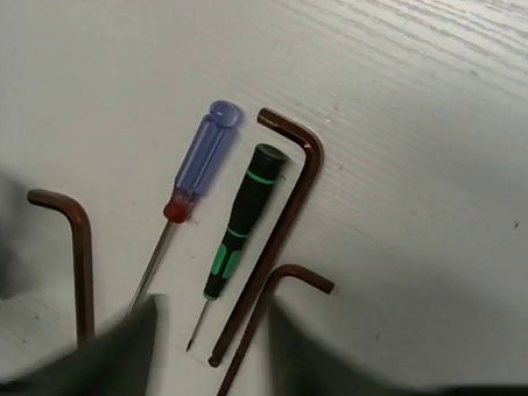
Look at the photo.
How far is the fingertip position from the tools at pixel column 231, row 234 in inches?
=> 4.0 in
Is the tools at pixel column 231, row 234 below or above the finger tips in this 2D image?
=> above
